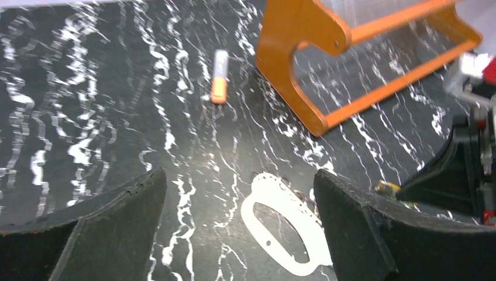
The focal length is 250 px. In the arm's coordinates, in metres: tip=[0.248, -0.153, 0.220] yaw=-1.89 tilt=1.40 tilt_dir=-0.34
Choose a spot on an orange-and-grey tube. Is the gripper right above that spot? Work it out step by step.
Orange-and-grey tube: pixel (219, 76)
Spot straight below the gripper: (219, 235)
Error right in the picture ≈ -0.015 m
Error up in the picture ≈ 0.258 m
Picture right, in the arm's axes = (cos(yaw), sin(yaw)) = (cos(-1.89), sin(-1.89)) = (-0.314, -0.949)
Picture up, in the arm's axes = (-sin(yaw), cos(yaw)) = (0.949, -0.314)
Move = error right * picture right + error up * picture up = -0.015 * (-0.314, -0.949) + 0.258 * (0.949, -0.314) = (0.250, -0.067) m
New position = tip + move = (0.248, -0.153) + (0.250, -0.067) = (0.498, -0.220) m
Distance to move = sqrt(0.250^2 + (-0.067)^2) = 0.259 m
Lined up (within 0.02 m)? 0.259 >= 0.02, so no
